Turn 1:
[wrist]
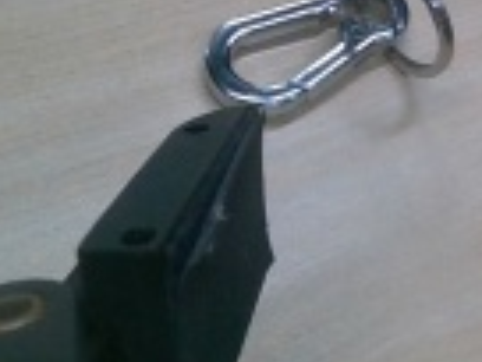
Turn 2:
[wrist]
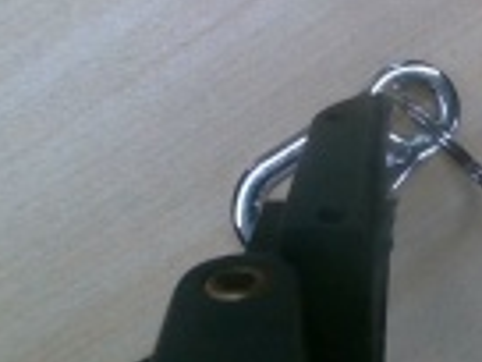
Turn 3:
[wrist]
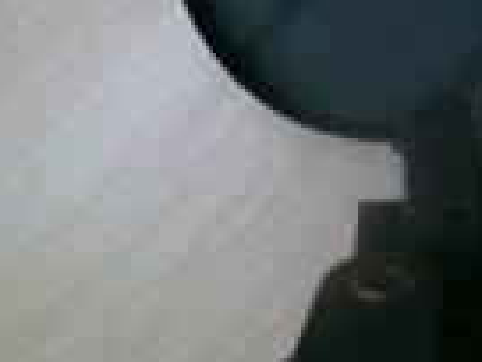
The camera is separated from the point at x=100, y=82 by thirty-three centimetres.
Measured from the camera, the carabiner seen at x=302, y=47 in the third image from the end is seventeen centimetres away.
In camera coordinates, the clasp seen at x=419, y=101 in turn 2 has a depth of fifteen centimetres.
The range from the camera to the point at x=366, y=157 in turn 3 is thirty-one centimetres.
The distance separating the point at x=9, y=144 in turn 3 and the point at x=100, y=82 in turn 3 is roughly five centimetres.
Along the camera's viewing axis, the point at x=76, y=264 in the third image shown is thirty-five centimetres out.
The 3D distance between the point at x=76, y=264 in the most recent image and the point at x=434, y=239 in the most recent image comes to twenty-eight centimetres.
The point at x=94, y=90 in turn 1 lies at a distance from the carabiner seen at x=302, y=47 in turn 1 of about four centimetres.
